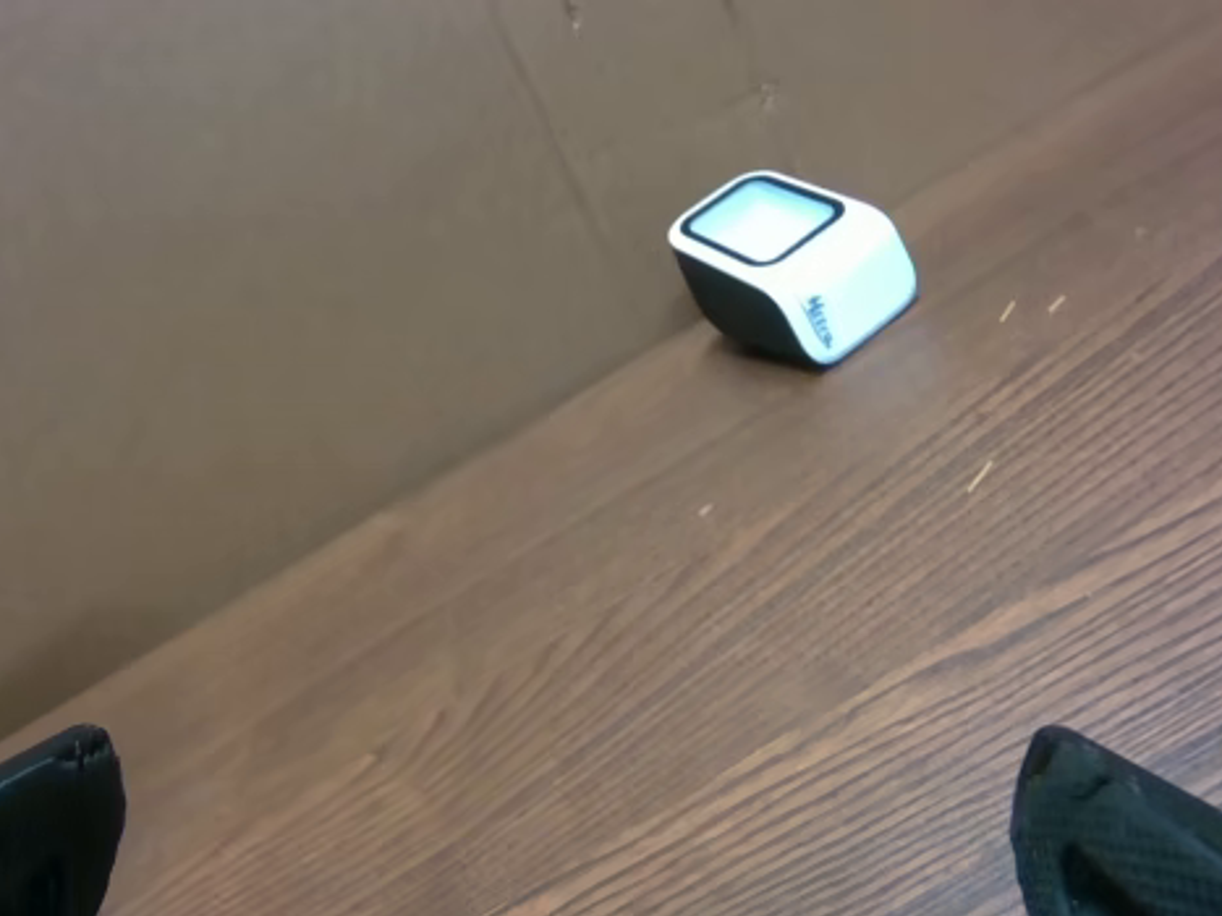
the white cube-shaped scanner aperture needed: 4.6 inches
the white cube-shaped scanner observed depth: 18.7 inches
